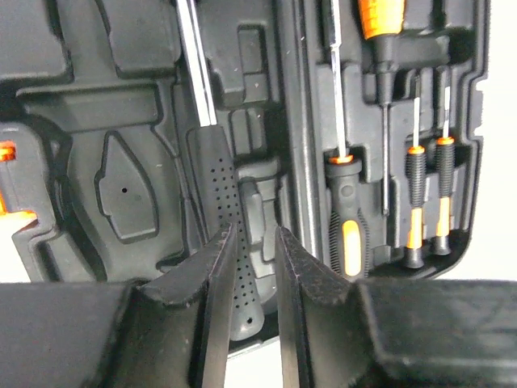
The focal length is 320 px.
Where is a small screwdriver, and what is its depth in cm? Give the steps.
Position in the image: (415, 166)
Edges: (413, 268), (418, 76)
Apparent size = √((418 − 413)² + (268 − 76)²) = 192 px
Real size ≈ 14.2 cm
Distance from the camera = focal length × real size ÷ apparent size = 320 × 14.2 ÷ 192 = 23.7 cm
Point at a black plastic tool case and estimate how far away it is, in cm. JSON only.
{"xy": [98, 115], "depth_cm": 16.3}
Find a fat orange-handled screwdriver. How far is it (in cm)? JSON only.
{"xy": [381, 15], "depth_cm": 18.9}
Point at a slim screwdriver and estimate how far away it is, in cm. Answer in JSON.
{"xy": [349, 229], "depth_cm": 20.7}
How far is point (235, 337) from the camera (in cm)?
18.9
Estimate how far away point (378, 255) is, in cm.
25.1
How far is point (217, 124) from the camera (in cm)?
17.3
